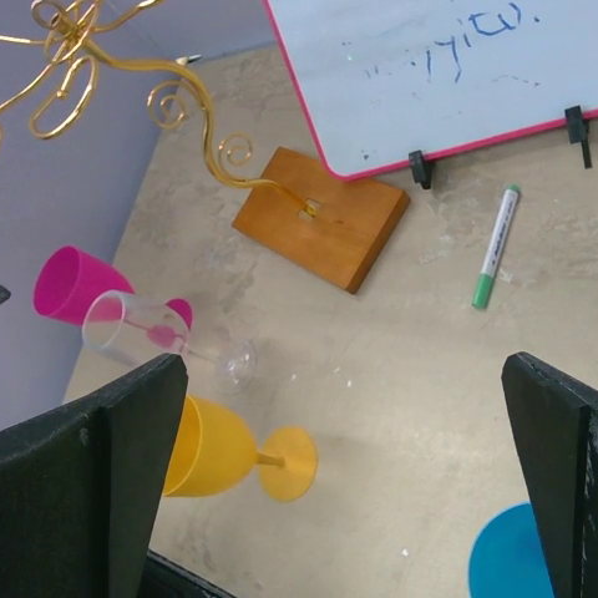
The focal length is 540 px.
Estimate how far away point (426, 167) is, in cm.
54.7
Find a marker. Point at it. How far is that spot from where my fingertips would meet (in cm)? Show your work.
Where the fingertips would meet: at (343, 363), depth ≈ 15.0 cm
Marker: at (508, 199), depth ≈ 51.1 cm
Ahead = object depth − fingertip depth = 51.1 − 15.0 = 36.1 cm
Right of the fingertips ≈ 15.3 cm
Down from the fingertips ≈ -11.7 cm
Total distance = √(ahead² + right² + down²) = √(36.1² + 15.3² + (-11.7)²) = 40.9 cm
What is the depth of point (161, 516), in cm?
62.3
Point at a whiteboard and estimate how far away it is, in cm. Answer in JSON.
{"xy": [439, 77], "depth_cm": 50.5}
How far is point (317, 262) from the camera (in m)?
0.595
